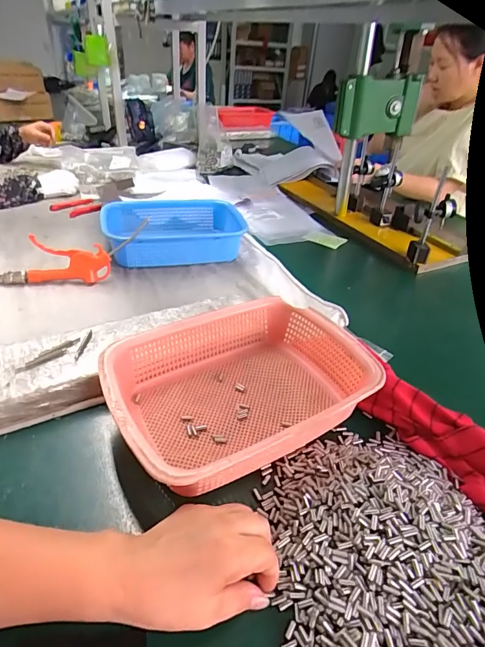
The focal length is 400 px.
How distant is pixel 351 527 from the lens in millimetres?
361

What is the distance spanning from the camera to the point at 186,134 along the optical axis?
1654 mm

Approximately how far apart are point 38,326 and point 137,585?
18.12 inches

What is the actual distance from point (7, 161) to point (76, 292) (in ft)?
2.90

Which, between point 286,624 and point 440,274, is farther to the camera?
point 440,274

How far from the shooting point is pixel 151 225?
91.7 cm

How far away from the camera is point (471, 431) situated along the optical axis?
43.5cm

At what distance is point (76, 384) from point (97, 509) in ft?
0.49

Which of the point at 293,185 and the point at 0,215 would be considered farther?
the point at 293,185

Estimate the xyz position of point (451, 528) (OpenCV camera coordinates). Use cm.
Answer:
(18.9, 18.5, 36.0)

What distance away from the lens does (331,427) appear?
46.6 centimetres

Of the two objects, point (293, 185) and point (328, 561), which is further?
point (293, 185)

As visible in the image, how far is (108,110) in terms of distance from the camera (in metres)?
2.43

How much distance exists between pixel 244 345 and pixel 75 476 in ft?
0.91

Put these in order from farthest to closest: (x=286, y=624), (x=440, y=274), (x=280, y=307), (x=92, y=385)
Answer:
(x=440, y=274) > (x=280, y=307) > (x=92, y=385) > (x=286, y=624)

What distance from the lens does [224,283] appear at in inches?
29.90

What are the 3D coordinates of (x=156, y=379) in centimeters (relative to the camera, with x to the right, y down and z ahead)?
(-11.2, 7.3, 52.2)

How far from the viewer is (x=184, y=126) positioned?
163.5cm

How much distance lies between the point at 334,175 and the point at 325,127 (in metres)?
0.15

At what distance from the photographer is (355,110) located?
891 millimetres

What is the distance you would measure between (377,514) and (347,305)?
566 millimetres

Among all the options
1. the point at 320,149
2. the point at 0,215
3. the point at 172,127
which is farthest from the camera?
the point at 172,127

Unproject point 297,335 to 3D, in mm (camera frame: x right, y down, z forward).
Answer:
(80, 18, 583)
